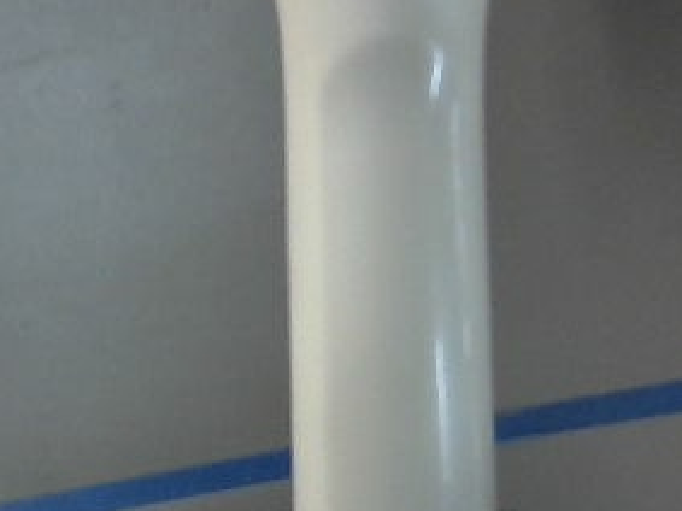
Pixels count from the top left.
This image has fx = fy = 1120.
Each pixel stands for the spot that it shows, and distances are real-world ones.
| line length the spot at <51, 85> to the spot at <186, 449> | 4.3 in |
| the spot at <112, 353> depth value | 12.3 in |
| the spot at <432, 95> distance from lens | 4.9 in |
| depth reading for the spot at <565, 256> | 11.5 in |
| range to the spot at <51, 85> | 11.2 in |
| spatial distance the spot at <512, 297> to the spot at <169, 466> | 4.3 in |
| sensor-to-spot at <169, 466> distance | 12.8 in |
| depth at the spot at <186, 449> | 12.7 in |
